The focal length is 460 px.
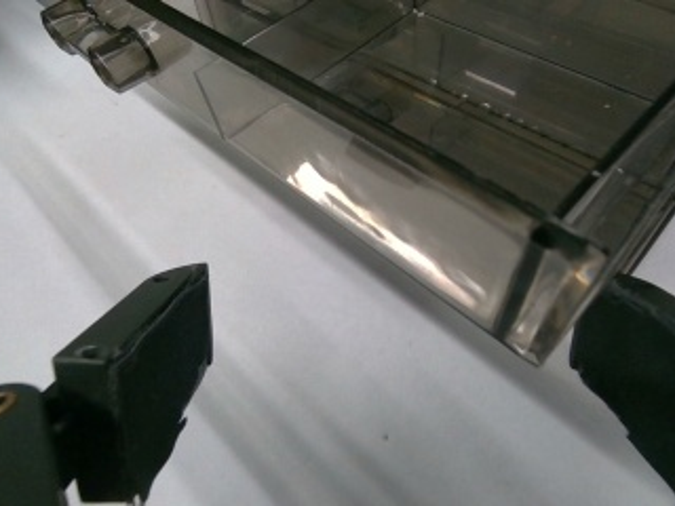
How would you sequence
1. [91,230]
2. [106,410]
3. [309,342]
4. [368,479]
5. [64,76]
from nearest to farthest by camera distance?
[106,410] → [368,479] → [309,342] → [91,230] → [64,76]

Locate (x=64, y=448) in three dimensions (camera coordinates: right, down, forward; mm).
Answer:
(-37, 26, 62)

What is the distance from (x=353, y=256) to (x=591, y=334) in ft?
0.292

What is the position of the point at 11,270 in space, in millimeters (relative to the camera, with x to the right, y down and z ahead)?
(-124, 7, 176)

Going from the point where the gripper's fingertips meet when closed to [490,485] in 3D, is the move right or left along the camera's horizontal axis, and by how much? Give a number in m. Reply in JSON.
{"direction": "right", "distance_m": 0.028}

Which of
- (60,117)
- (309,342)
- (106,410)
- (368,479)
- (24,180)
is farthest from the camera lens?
(60,117)

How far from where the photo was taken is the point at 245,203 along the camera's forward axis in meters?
0.183

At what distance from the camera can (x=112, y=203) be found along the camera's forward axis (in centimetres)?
19.1

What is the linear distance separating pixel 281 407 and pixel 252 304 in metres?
0.037

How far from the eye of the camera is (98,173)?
8.01 inches

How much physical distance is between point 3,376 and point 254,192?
105mm

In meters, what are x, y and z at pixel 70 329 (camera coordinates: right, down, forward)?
(-0.091, 0.026, 0.157)

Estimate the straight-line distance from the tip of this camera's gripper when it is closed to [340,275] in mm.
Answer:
47

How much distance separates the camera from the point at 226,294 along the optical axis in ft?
0.522

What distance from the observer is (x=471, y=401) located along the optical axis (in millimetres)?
129

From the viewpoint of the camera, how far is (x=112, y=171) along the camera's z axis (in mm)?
203

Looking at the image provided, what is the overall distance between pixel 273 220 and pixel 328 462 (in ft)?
0.294

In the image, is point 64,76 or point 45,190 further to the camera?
point 64,76

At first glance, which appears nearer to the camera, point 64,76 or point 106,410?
point 106,410

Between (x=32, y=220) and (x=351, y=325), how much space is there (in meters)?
0.143

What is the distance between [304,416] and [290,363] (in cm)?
1.7

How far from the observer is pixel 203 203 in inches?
7.30

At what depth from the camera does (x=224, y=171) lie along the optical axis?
7.68 inches

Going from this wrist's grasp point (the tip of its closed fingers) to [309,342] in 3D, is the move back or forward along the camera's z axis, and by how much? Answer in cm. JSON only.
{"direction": "forward", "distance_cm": 3.3}

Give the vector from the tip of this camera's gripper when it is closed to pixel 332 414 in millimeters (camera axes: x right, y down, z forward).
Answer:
(-12, 40, 19)

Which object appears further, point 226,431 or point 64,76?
point 64,76

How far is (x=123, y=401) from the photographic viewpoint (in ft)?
0.205
